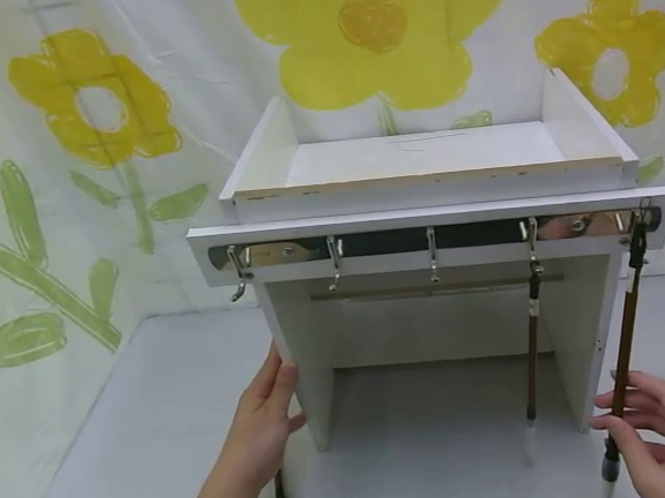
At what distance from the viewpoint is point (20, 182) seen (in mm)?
703

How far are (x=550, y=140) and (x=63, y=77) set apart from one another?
549mm

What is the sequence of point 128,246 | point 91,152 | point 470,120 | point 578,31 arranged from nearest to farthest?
point 578,31
point 470,120
point 91,152
point 128,246

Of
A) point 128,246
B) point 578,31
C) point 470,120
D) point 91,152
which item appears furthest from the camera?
point 128,246

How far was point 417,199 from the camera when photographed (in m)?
0.407

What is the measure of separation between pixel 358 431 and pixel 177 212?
0.399 m

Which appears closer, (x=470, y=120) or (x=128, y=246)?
(x=470, y=120)

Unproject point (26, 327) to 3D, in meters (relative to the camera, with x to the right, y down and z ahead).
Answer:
(-0.352, 0.100, 0.691)

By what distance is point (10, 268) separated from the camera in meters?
0.670

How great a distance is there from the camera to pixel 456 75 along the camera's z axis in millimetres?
607

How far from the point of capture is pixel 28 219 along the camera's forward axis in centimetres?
71.1

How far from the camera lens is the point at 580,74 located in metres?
0.567

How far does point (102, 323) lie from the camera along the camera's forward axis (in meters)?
0.827

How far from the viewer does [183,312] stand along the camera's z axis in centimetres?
91.8

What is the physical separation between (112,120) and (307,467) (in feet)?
1.635

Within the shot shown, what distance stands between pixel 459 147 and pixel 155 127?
36.5cm

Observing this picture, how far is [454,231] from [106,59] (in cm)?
45.2

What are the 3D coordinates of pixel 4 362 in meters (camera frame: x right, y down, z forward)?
(-0.355, 0.137, 0.655)

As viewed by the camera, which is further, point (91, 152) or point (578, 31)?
point (91, 152)

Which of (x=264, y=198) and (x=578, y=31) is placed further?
(x=578, y=31)

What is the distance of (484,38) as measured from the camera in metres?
0.575

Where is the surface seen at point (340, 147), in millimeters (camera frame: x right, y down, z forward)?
(11, -137, 663)

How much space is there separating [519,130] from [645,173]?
18.8cm
